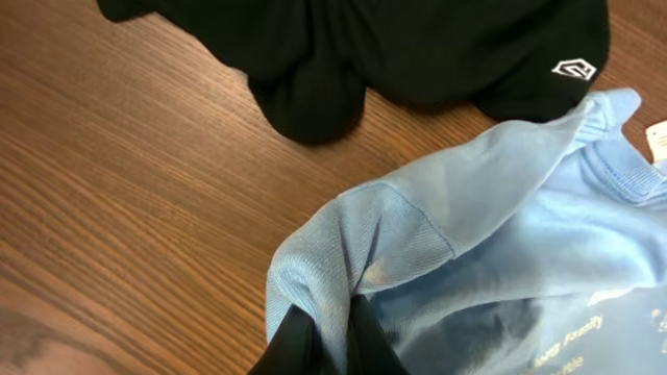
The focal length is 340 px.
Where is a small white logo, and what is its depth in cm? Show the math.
Location: (575, 68)
Endpoints: (558, 64), (595, 71)
Apparent size = sqrt((595 - 558)^2 + (71 - 64)^2) = 38 px
Actual size ≈ 2.0 cm
Distance from the camera = focal length * actual size / apparent size = 340 * 2.0 / 38 = 17.9 cm
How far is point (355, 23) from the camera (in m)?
0.166
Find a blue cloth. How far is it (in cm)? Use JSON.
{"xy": [460, 281], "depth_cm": 17.9}
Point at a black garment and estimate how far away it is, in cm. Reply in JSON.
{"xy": [436, 51], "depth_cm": 16.2}
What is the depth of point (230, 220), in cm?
22.0
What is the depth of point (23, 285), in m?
0.232
